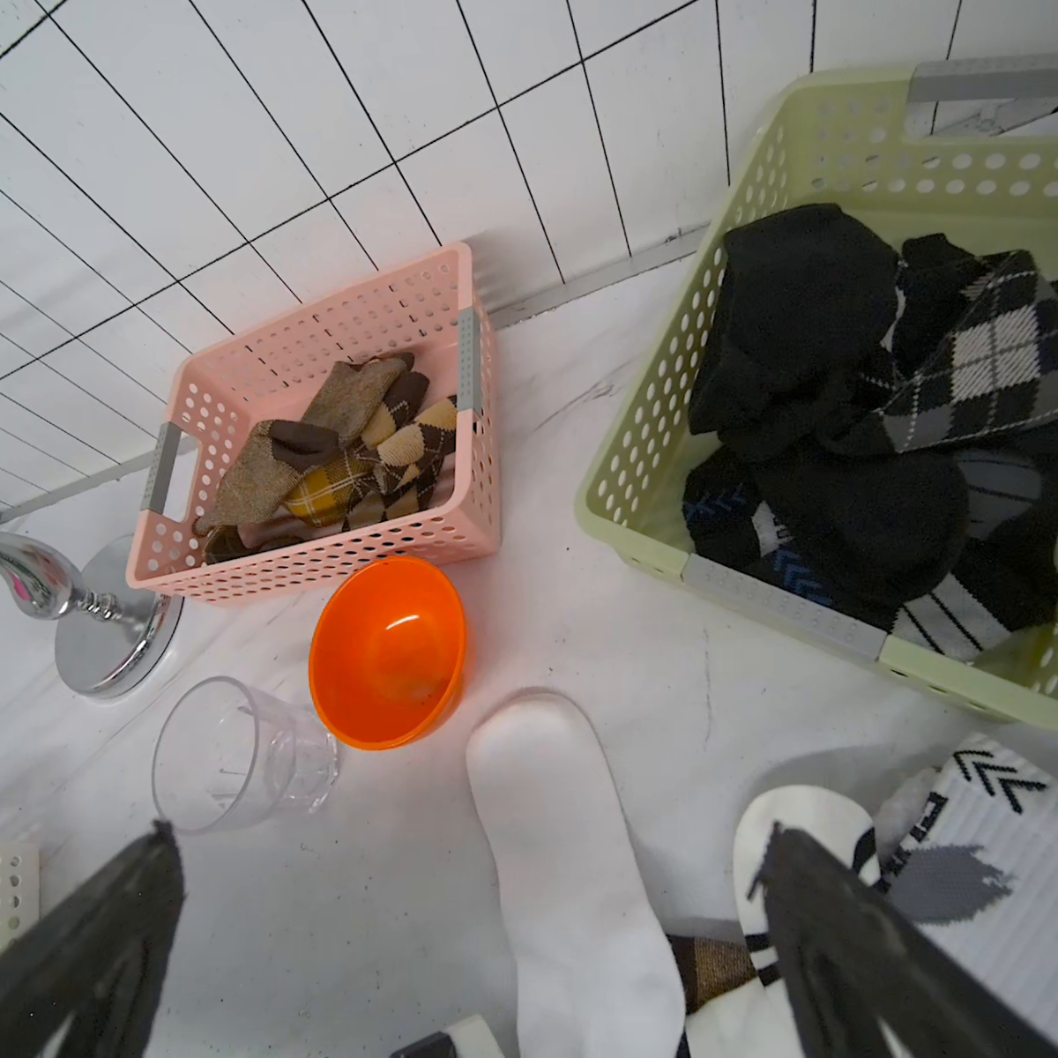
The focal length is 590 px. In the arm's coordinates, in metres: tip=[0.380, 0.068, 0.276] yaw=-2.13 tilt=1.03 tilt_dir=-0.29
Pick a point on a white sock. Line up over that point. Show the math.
White sock: pixel (599, 997)
Going straight down, the gripper lands at: (681, 881)
Error right in the image ≈ -0.047 m
Error up in the image ≈ -0.049 m
Image right, in the arm's axes = (cos(yaw), sin(yaw)) = (cos(-2.13), sin(-2.13)) = (-0.531, -0.848)
Image up, in the arm's axes = (-sin(yaw), cos(yaw)) = (0.848, -0.531)
Move = error right × image right + error up × image up = -0.047 × (-0.531, -0.848) + (-0.049) × (0.848, -0.531) = (-0.017, 0.066) m
Target = tip + move = (0.380, 0.068) + (-0.017, 0.066) = (0.363, 0.134) m
Distance to move = √((-0.017)² + 0.066²) = 0.068 m
Already lined up (within 0.02 m)? 0.068 ≥ 0.02, so no
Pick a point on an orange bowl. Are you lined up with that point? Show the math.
Orange bowl: pixel (388, 651)
Going straight down, the gripper lands at: (681, 881)
Error right in the image ≈ -0.168 m
Error up in the image ≈ 0.127 m
Image right, in the arm's axes = (cos(yaw), sin(yaw)) = (cos(-2.13), sin(-2.13)) = (-0.531, -0.848)
Image up, in the arm's axes = (-sin(yaw), cos(yaw)) = (0.848, -0.531)
Move = error right × image right + error up × image up = -0.168 × (-0.531, -0.848) + 0.127 × (0.848, -0.531) = (0.197, 0.075) m
Target = tip + move = (0.380, 0.068) + (0.197, 0.075) = (0.577, 0.143) m
Distance to move = √(0.197² + 0.075²) = 0.211 m
Lined up (within 0.02 m)? 0.211 ≥ 0.02, so no
